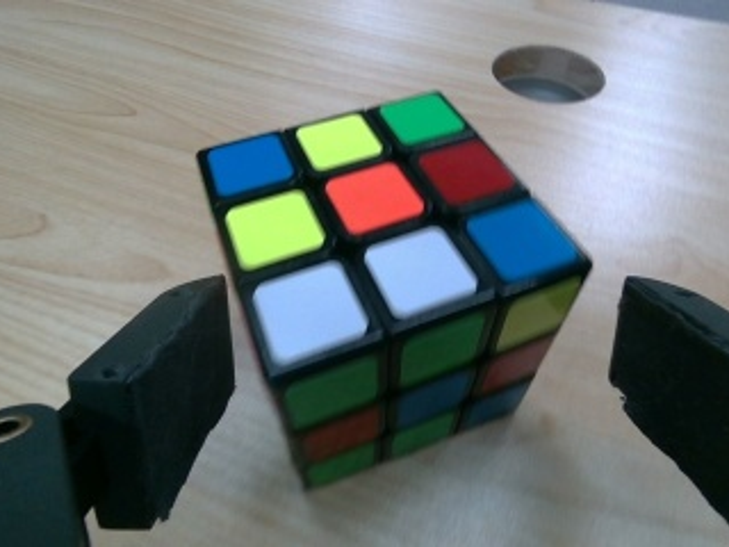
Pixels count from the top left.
required jaw opening for the scrambled multicoloured plastic puzzle cube (cm): 5.5
